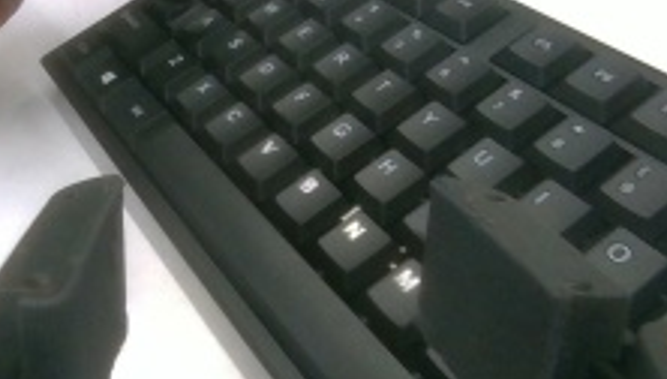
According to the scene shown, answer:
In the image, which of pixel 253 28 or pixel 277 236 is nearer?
pixel 277 236

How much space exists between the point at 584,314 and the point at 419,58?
134 mm

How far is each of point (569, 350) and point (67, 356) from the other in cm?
5.4

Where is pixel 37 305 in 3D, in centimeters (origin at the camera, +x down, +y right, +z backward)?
(1.2, -3.1, -6.5)

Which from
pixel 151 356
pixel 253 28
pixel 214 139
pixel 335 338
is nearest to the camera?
pixel 335 338

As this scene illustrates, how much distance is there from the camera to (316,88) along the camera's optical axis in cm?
19.7

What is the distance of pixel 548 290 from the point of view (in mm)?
76

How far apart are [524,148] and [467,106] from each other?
20mm

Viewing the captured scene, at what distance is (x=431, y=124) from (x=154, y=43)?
105 millimetres

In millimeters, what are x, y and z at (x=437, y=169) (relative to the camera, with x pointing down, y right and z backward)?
(-5, 26, -178)

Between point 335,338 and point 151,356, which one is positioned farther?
point 151,356

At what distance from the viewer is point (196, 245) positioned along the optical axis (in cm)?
17.6

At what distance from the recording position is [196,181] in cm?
18.5

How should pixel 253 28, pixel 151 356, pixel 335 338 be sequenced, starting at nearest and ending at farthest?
pixel 335 338 → pixel 151 356 → pixel 253 28

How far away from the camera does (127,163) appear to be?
0.654 feet

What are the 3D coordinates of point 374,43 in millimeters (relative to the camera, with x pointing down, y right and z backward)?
(-46, 12, -209)

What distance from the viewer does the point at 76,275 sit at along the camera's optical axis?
0.231 feet

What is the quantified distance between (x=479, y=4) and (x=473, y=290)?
0.139m

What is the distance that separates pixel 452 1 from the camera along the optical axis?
0.691ft

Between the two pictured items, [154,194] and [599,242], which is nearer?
[599,242]

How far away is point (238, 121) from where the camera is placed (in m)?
0.195

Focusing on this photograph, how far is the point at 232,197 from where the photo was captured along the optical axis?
17.9cm

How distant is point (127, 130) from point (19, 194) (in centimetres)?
5.0
